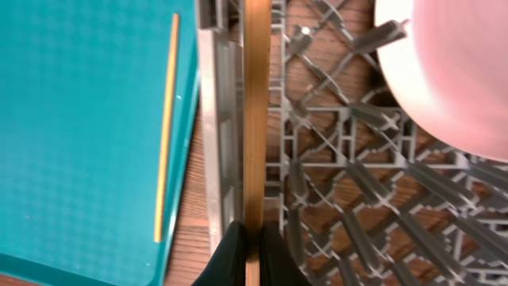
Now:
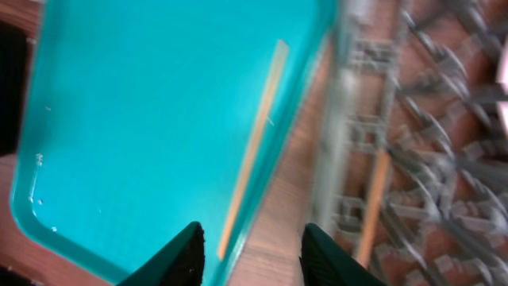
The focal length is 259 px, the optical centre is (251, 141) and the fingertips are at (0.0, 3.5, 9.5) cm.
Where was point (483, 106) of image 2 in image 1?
[370, 54]
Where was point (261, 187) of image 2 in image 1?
[179, 164]
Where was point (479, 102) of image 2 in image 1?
[366, 52]
